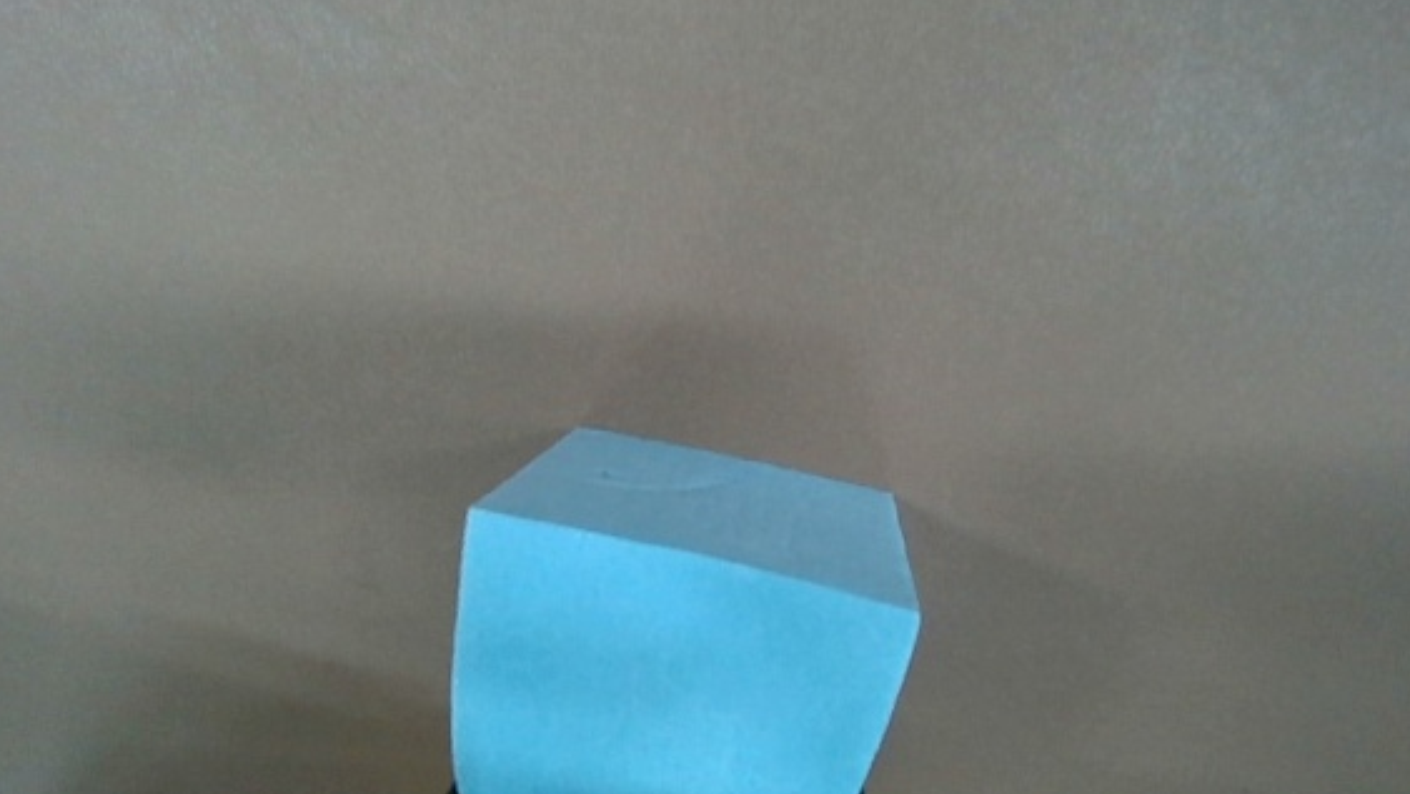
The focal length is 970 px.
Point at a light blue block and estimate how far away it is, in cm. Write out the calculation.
Pixel: (687, 622)
Endpoints: (455, 653), (875, 748)
Size in pixels = √((875 - 455)² + (748 - 653)²) = 431 px
True size ≈ 5.8 cm
Distance from the camera = focal length · true size / size in pixels = 970 · 5.8 / 431 = 13.1 cm
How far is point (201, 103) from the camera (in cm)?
17.5
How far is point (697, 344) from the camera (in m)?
0.17
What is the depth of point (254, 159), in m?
0.18
